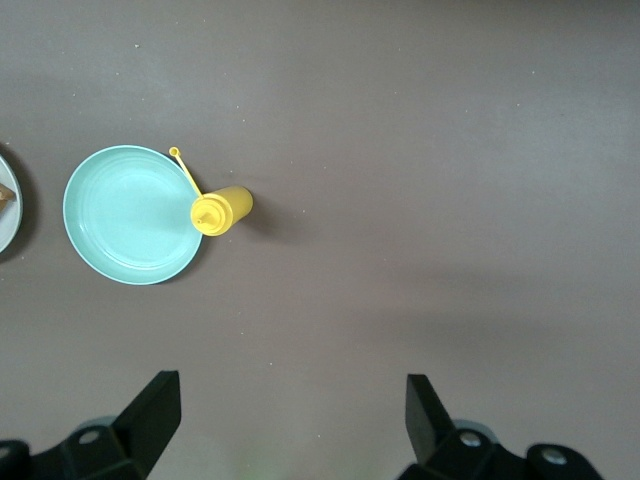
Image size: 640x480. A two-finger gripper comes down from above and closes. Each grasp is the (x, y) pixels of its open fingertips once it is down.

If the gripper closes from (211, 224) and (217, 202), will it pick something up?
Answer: No

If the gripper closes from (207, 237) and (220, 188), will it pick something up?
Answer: Yes

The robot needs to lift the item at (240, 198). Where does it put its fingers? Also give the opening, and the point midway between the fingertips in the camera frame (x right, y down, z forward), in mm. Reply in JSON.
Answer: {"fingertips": [[198, 181], [228, 240]], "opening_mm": 73, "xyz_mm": [-122, -34, 435]}

